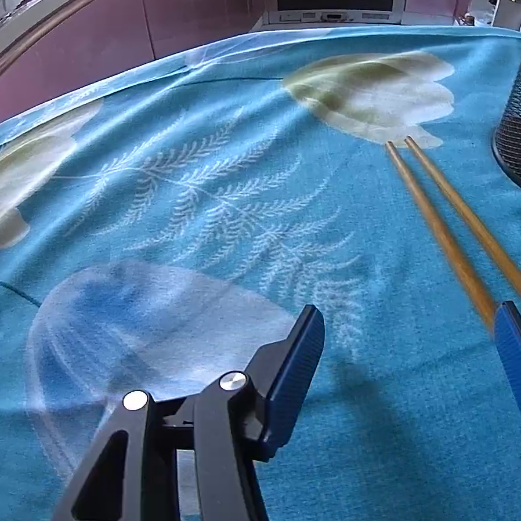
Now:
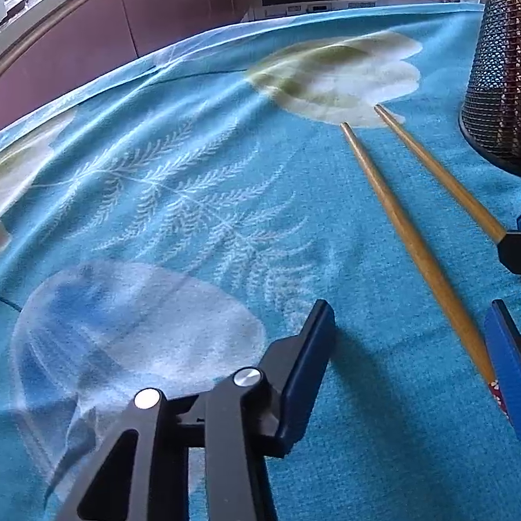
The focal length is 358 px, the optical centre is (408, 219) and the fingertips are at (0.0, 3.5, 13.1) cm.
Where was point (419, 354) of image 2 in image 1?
[462, 367]
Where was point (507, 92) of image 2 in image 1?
out of view
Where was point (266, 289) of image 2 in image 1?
[314, 300]
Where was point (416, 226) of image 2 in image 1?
[459, 247]
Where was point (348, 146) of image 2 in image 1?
[391, 165]
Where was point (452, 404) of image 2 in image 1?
[491, 412]
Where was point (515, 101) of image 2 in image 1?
out of view
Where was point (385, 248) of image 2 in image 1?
[429, 266]
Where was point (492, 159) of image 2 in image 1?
out of view
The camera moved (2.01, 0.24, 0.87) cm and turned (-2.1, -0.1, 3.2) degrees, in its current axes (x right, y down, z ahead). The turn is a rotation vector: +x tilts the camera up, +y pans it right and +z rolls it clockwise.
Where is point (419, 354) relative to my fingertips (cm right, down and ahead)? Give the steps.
Match in image 1: (462, 367)
Lens distortion: too large to triangulate
Depth by eye: about 12.1 cm
Right of the camera: about 0.4 cm
Down from the camera: about 4.8 cm
From the fingertips = (right, down, depth) - fingertips = (0.4, 4.8, 12.1) - (0.0, 3.5, 13.1) = (0.4, 1.3, -1.0) cm
Between the fingers? maybe
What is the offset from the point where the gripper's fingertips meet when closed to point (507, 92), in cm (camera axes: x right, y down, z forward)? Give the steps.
Match in image 1: out of view, so can't triangulate
Depth by eye: about 15.8 cm
Right of the camera: about 4.7 cm
Down from the camera: about -6.0 cm
From the fingertips = (right, down, depth) - fingertips = (4.7, -6.0, 15.8) - (0.0, 3.5, 13.1) = (4.7, -9.5, 2.7) cm
Between the fingers? no
